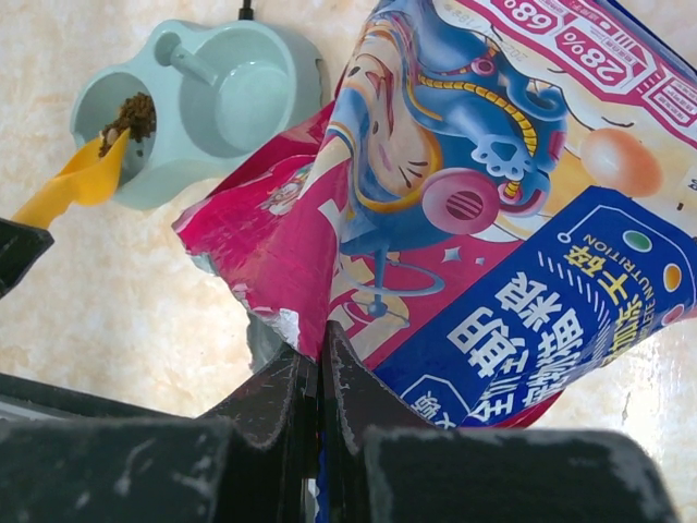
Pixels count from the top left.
[request] Compute the depth of the spot at pixel (496,70) in camera coordinates. Round it.
[reply] about 0.21m
[request] Report the depth value at the spot at pixel (228,98). Round it.
[reply] about 0.49m
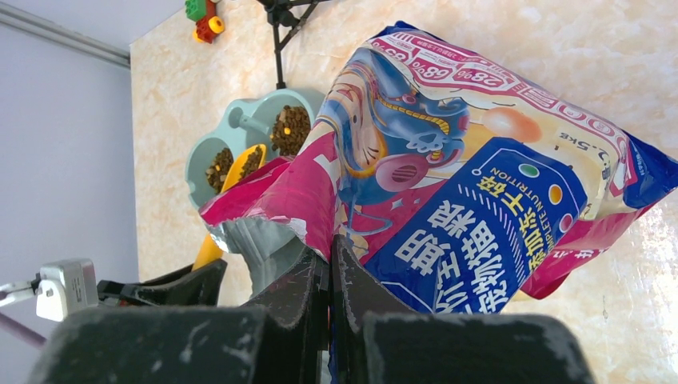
[request] Compute the depth of the spot at pixel (56,183) in camera coordinates. Round it.
[reply] about 0.70m
[request] Report the depth value at the spot at pixel (244,277). Round it.
[reply] about 0.59m
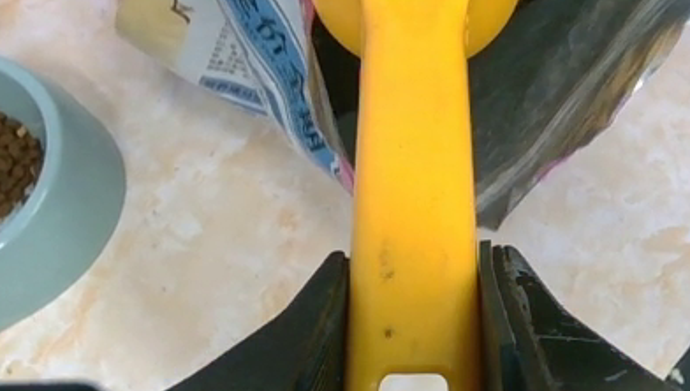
[request] Compute the depth of the spot at pixel (90,44) in camera coordinates. Round it.
[reply] about 0.49m
[request] Report the depth value at the spot at pixel (363,194). Round it.
[reply] about 0.14m
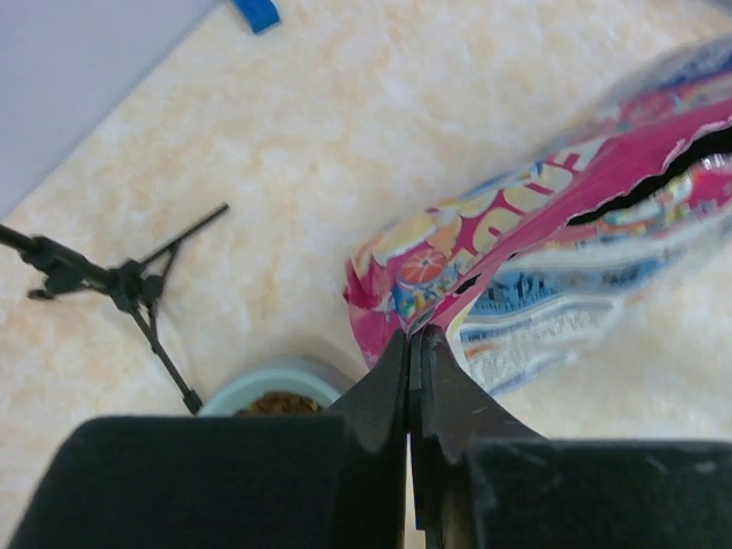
[request] Compute the depth of the spot at pixel (268,286) in camera coordinates. Round it.
[reply] about 0.47m
[request] Report the depth value at the spot at pixel (431,373). Round it.
[reply] about 0.11m
